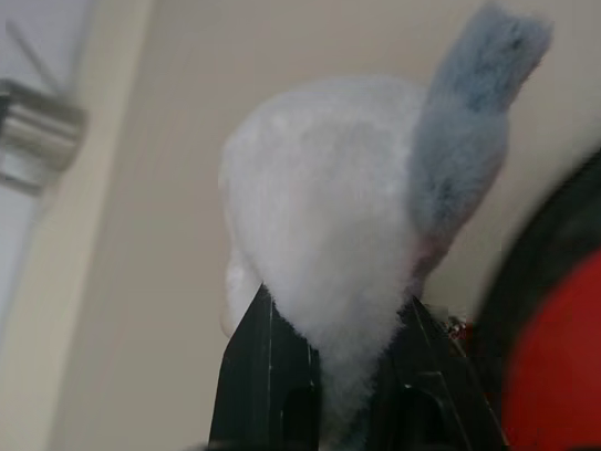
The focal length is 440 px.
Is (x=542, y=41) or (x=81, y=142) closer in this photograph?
(x=542, y=41)

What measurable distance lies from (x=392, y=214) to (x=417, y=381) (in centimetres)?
2.5

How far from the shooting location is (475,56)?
0.213 ft

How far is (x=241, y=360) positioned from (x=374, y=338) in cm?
2.0

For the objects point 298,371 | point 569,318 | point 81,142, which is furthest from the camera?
point 81,142

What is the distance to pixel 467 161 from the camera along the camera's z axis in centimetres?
6.4

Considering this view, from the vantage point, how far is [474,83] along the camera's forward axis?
65 mm

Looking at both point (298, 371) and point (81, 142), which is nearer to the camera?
point (298, 371)

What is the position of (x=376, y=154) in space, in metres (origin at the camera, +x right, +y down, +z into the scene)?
(0.012, -0.012, 0.072)

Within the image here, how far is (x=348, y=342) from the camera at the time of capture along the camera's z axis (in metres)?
0.07

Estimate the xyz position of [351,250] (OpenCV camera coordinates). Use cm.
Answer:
(0.8, 0.4, 6.7)

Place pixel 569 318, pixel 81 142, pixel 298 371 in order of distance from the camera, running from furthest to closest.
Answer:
pixel 81 142 > pixel 569 318 > pixel 298 371

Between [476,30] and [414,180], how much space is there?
24mm

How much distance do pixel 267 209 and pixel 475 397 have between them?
0.141 ft

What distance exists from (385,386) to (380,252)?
20mm

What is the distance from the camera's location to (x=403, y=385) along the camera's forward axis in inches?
2.41

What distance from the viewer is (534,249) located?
0.442ft

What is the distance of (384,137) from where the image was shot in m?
0.07

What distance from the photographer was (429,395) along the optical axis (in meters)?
0.06

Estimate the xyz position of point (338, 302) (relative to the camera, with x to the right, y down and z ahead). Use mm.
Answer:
(6, 12, 66)

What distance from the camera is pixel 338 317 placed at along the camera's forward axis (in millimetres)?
66

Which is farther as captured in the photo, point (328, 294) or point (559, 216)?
point (559, 216)

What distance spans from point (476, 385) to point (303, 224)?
1.36 inches
